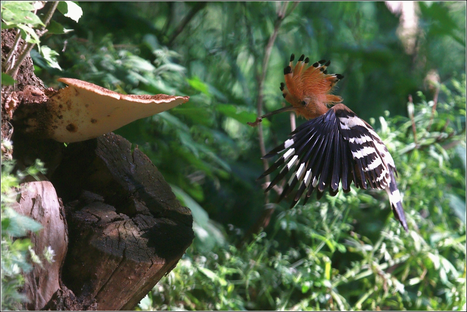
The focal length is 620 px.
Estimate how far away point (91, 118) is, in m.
0.813
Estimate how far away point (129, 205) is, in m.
0.886
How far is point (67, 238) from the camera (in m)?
0.824
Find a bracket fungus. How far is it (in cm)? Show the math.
Location: (97, 110)
Endpoints: (36, 120), (187, 99)
Apparent size = sqrt((187 - 36)**2 + (120 - 99)**2) = 152 px
Actual size ~ 20.0 cm
Depth = focal length * actual size / apparent size = 620 * 20.0 / 152 = 81.6 cm
